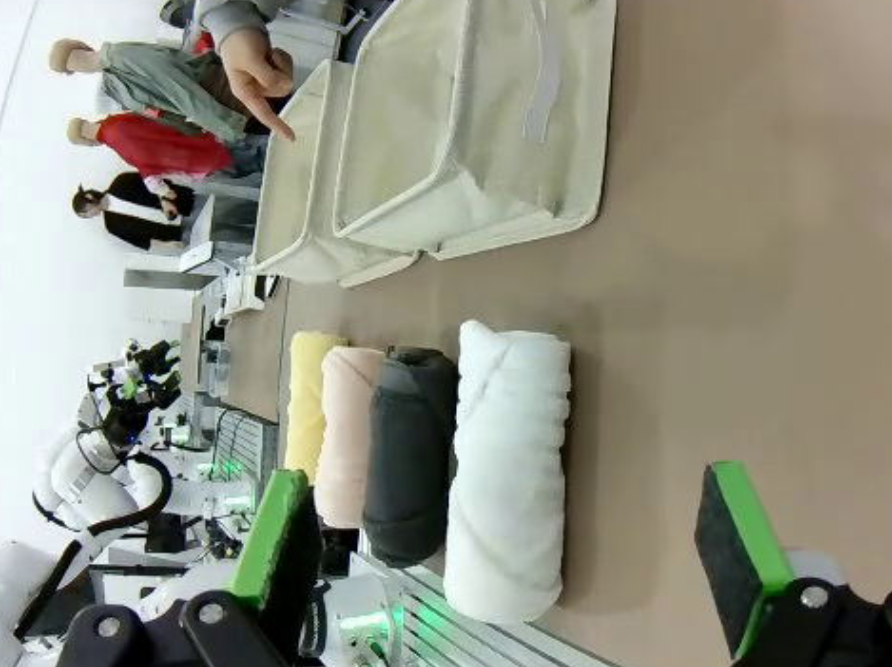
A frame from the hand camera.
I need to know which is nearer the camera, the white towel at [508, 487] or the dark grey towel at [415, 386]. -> From the camera's viewpoint, the closer of the white towel at [508, 487] and the dark grey towel at [415, 386] is the white towel.
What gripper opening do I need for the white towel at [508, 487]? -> The white towel at [508, 487] measures 7.6 centimeters across.
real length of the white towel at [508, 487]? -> The longest side of the white towel at [508, 487] is approximately 21.0 centimeters.
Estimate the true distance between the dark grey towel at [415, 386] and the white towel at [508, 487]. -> The straight-line distance between the dark grey towel at [415, 386] and the white towel at [508, 487] is 18.4 centimeters.
